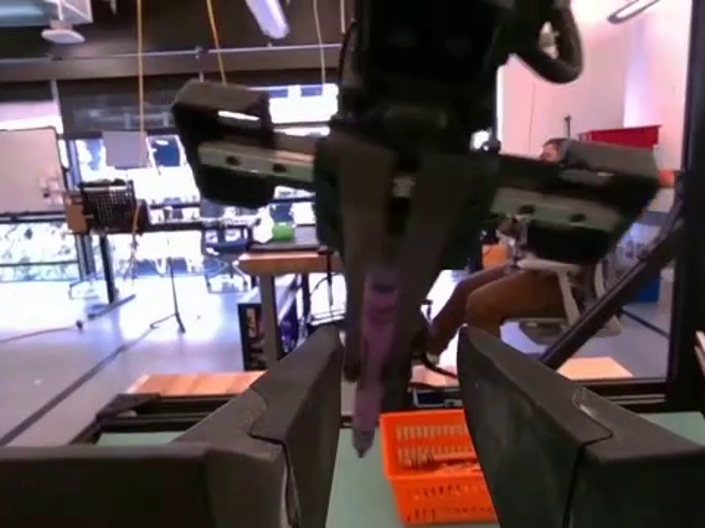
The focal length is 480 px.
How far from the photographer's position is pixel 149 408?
60.7cm

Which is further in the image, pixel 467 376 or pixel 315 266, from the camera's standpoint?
pixel 315 266

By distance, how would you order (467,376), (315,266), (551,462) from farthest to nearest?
1. (315,266)
2. (467,376)
3. (551,462)

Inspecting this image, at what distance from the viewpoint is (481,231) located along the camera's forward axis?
203mm

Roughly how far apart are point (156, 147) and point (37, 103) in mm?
1163

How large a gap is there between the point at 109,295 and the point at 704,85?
4.156m

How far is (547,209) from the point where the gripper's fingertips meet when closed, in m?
0.128

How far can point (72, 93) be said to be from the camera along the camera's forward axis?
393.9 centimetres

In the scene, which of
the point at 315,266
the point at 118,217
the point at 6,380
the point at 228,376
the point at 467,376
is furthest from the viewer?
the point at 118,217

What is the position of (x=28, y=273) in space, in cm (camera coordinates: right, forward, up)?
(-279.3, 407.8, -8.3)

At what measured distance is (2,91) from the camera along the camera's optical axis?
4.009 metres

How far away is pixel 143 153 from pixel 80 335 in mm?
1490

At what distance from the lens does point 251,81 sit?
388.9 cm

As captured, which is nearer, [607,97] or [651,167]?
[651,167]

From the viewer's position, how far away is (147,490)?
36 mm

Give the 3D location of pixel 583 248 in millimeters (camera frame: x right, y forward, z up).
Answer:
(105, 214, 7)

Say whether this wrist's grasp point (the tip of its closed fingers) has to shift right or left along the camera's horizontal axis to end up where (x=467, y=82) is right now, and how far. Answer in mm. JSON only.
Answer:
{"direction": "right", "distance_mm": 37}

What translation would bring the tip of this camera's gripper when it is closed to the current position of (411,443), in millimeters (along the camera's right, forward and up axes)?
(50, 375, -164)

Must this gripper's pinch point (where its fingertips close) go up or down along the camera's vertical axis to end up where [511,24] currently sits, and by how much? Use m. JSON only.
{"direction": "up", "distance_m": 0.114}

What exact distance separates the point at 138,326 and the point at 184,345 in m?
0.666

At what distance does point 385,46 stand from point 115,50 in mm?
4500

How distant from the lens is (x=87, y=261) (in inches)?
155.50

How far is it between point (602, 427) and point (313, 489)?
0.144 ft

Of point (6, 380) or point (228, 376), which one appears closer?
point (228, 376)

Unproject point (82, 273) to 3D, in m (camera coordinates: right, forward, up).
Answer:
(-2.254, 3.963, -0.081)

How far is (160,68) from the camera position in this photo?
3.897 metres

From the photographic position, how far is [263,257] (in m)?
1.805
